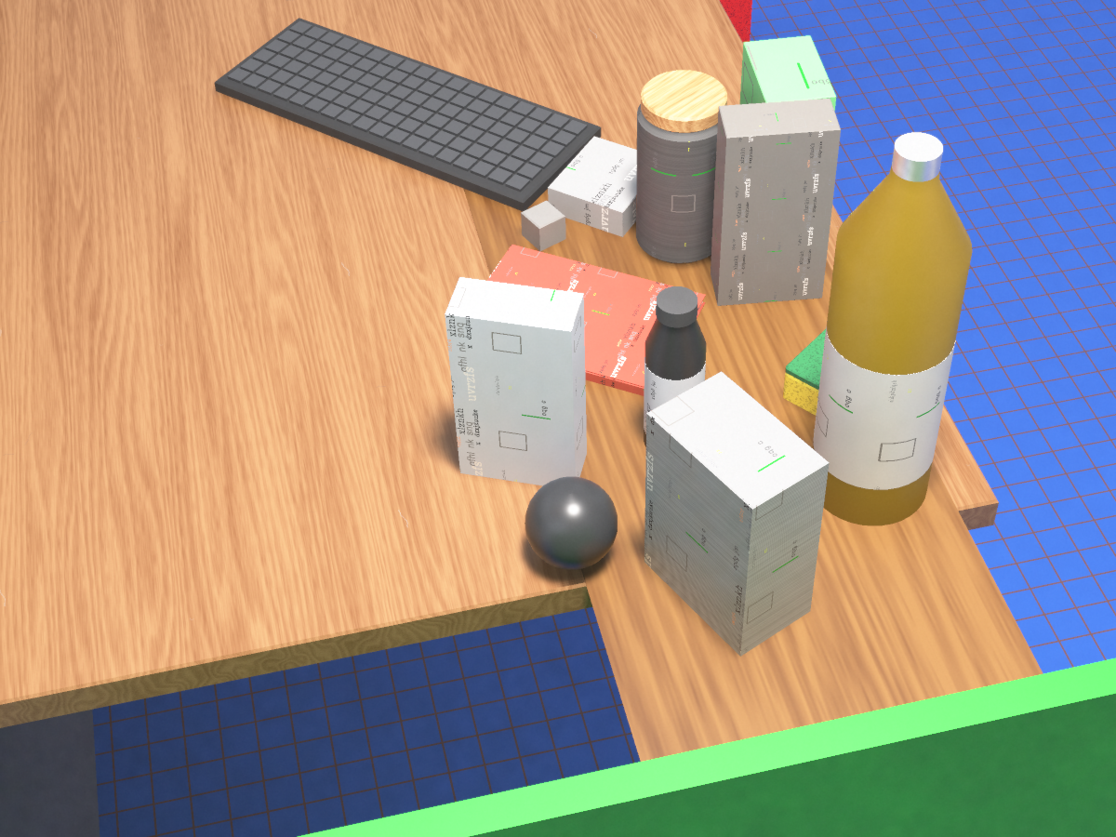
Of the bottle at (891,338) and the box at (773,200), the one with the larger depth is the box.
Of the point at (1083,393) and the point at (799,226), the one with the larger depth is the point at (1083,393).
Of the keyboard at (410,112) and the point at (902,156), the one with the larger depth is the keyboard at (410,112).
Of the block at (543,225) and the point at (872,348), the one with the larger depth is the block at (543,225).
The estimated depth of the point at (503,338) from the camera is 121 centimeters.
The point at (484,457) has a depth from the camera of 130 centimeters.
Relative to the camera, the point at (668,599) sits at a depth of 123 centimeters.
